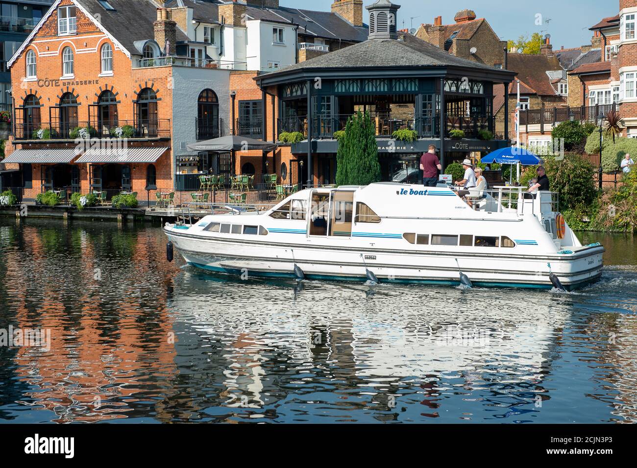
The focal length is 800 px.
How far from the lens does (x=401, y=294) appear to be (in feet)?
77.3

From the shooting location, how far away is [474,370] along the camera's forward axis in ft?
51.8

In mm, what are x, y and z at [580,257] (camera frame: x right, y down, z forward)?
(7626, 684, 23188)

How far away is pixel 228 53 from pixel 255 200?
54.7 ft

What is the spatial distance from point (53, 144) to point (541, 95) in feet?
134

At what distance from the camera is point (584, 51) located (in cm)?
7600

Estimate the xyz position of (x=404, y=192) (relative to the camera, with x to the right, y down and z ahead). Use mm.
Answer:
(2744, -1321, 25312)

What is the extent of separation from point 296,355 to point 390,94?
31.9 meters

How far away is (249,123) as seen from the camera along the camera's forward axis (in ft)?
175

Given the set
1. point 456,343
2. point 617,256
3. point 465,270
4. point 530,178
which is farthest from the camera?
point 530,178

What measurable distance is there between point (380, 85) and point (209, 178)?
11681 millimetres

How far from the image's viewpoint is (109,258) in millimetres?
31109

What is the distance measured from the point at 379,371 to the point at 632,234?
24625 mm

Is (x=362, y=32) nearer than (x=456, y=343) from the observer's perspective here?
No

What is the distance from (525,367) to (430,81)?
31.8m

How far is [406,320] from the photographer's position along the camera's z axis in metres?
20.3

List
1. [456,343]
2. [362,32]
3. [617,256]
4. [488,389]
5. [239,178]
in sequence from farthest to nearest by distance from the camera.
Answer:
[362,32], [239,178], [617,256], [456,343], [488,389]

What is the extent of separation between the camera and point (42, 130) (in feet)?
185

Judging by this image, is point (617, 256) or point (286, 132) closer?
point (617, 256)

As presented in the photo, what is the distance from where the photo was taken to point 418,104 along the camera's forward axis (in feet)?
150

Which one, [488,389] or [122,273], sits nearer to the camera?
[488,389]

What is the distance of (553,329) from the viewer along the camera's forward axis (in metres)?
19.2

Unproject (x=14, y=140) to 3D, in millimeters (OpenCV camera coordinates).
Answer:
(-22188, -6794, 58219)
